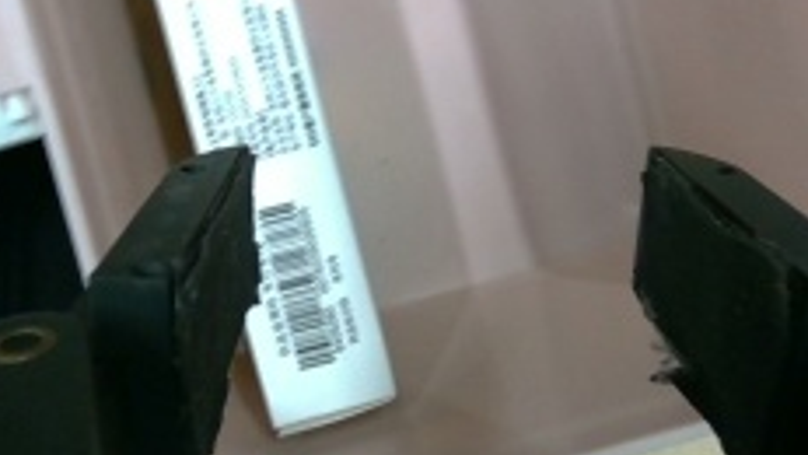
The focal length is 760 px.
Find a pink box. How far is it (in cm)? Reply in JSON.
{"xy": [515, 313], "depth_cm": 22.3}
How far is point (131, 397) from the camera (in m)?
0.073
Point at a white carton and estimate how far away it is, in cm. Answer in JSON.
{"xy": [243, 64], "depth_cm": 16.3}
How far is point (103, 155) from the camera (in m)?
0.147
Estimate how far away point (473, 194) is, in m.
0.259
